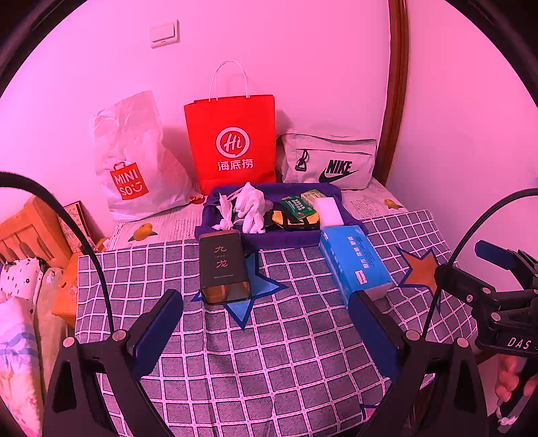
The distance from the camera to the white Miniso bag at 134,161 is 37.8 cm.
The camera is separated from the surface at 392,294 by 33.5 cm.
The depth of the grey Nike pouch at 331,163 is 55.5 cm.
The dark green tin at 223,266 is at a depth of 32.4 cm.
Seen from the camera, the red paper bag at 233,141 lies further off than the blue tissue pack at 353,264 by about 15.7 cm.
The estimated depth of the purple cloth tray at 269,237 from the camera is 41.4 cm.
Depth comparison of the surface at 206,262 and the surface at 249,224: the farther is the surface at 249,224.
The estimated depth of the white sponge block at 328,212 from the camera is 45.8 cm.
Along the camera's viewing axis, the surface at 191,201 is 56.2 cm out.
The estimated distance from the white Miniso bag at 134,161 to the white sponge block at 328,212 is 46.4 cm.
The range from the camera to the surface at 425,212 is 49.2 cm.
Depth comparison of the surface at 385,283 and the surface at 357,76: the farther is the surface at 357,76.
